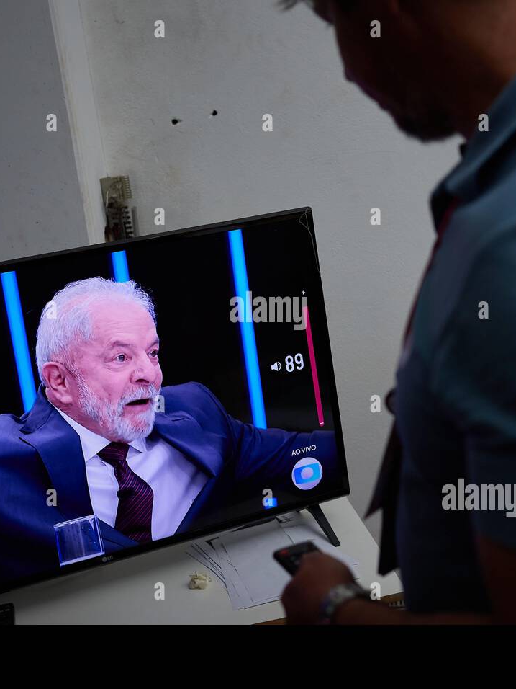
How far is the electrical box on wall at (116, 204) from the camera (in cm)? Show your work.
Edge pixels: (114, 175), (120, 241)
Real size ≈ 15.6 cm
Size in the image = sqrt((120 - 114)^2 + (241 - 175)^2) = 66 px
Focal length ≈ 700 px
Distance = focal length * real size / size in the image = 700 * 15.6 / 66 = 165.5 cm
